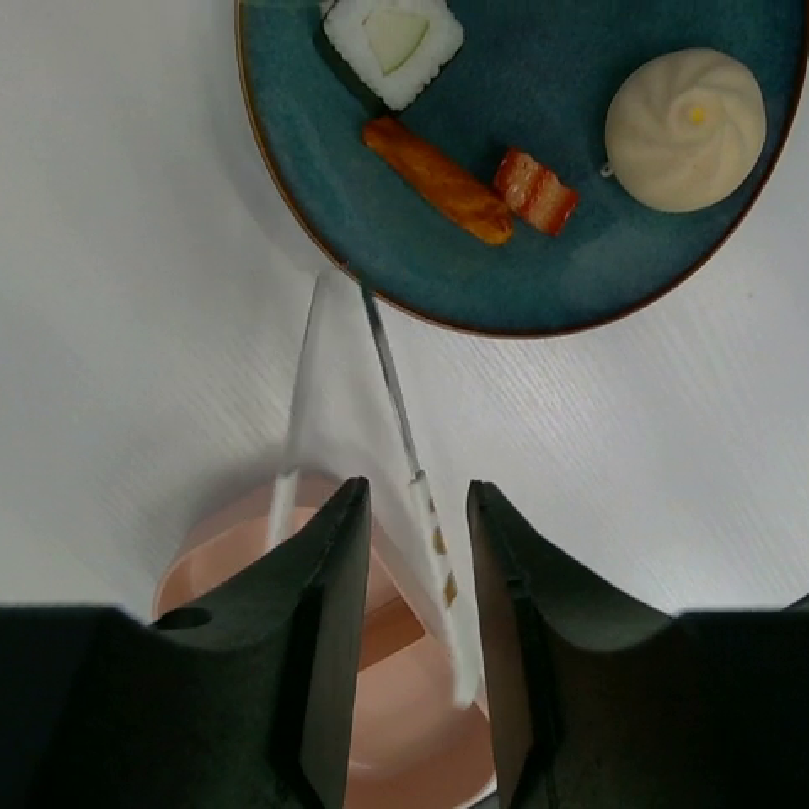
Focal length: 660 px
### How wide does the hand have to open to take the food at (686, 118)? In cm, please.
Looks like 5.8 cm.

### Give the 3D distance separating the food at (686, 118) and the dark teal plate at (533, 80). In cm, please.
Roughly 6.4 cm in a straight line.

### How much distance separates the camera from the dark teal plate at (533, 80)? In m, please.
It's roughly 0.262 m from the lens.

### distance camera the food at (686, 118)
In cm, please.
Depth: 23.4 cm.

